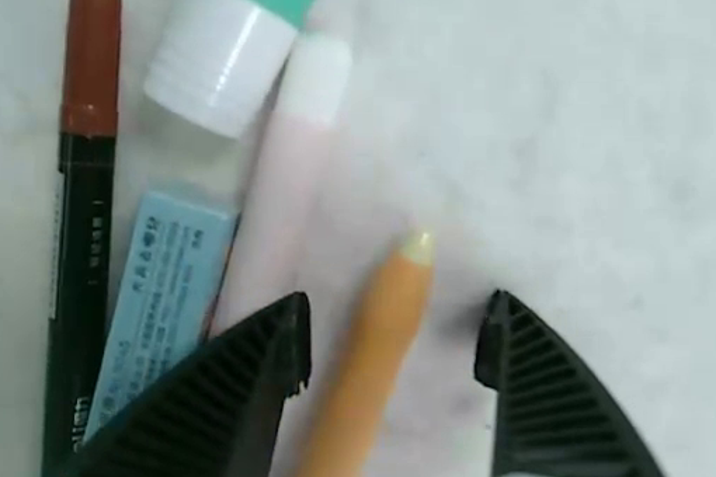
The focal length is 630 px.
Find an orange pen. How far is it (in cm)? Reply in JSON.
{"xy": [364, 408], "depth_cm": 13.9}
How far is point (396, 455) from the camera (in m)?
0.147
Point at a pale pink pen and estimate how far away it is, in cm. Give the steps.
Location: (280, 198)
Opposite edges: (251, 180), (316, 197)
Apparent size = √((316 - 251)² + (197 - 180)²) = 67 px
Physical size ≈ 1.4 cm
Distance from the camera = focal length · physical size / apparent size = 630 · 1.4 / 67 = 13.2 cm
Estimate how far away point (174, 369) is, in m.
0.106
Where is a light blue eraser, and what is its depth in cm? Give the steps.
Location: (153, 288)
Opposite edges: (114, 313), (202, 334)
Apparent size = √((202 - 114)² + (334 - 313)²) = 90 px
Physical size ≈ 1.9 cm
Distance from the camera = focal length · physical size / apparent size = 630 · 1.9 / 90 = 13.3 cm
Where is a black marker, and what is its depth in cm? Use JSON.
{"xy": [77, 253], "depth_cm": 13.5}
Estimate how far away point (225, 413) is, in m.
0.097
